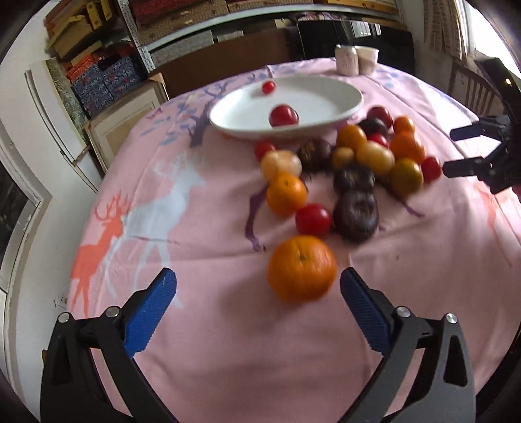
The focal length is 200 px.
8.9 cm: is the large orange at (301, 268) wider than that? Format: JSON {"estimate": false}
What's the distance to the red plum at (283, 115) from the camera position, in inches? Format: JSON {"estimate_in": 9.0}
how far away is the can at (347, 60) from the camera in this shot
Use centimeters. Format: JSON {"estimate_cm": 37.2}
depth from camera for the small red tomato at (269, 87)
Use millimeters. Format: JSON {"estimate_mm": 349}
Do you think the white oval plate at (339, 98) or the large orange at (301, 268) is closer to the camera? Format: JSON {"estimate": "large orange"}
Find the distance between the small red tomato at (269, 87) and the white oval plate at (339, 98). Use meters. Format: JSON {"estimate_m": 0.144}
